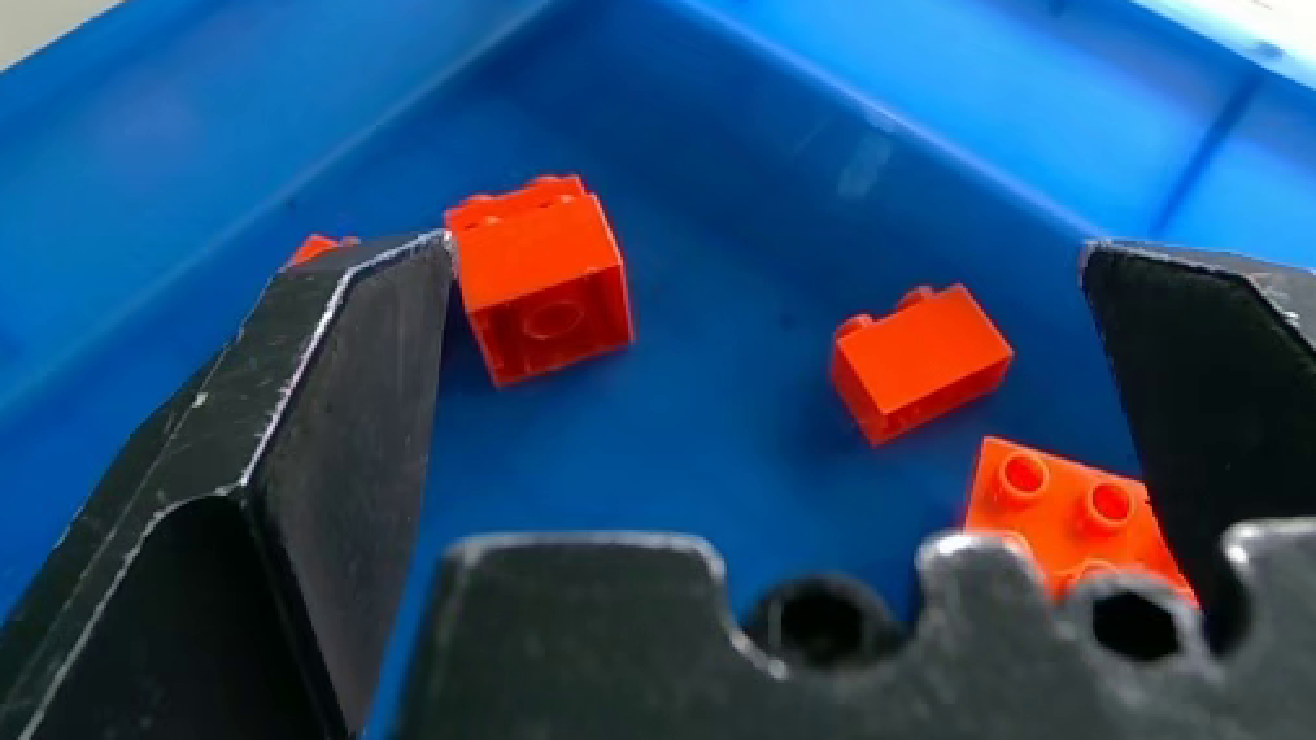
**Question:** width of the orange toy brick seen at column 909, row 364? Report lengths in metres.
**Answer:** 0.021 m.

